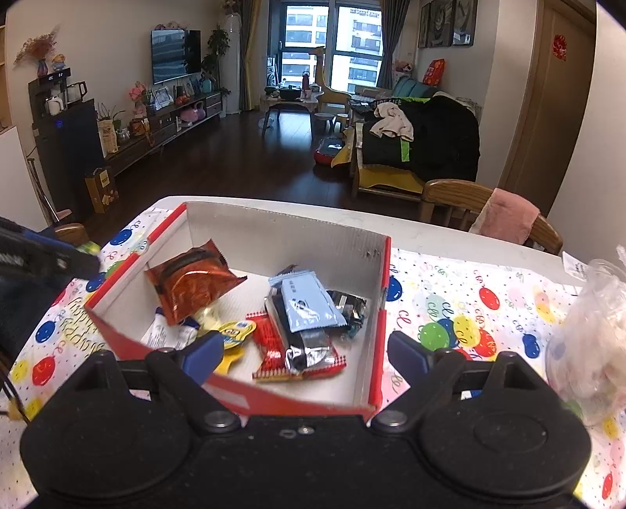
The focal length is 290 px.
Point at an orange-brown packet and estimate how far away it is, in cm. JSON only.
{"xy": [192, 282], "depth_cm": 28.9}
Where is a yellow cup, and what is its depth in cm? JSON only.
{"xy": [235, 331], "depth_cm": 31.8}
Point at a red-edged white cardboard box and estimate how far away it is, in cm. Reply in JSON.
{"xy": [274, 235], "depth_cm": 37.5}
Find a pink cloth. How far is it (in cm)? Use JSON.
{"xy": [505, 219], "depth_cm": 66.2}
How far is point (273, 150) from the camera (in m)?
2.85
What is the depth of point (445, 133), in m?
1.54
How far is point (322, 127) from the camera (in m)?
3.63
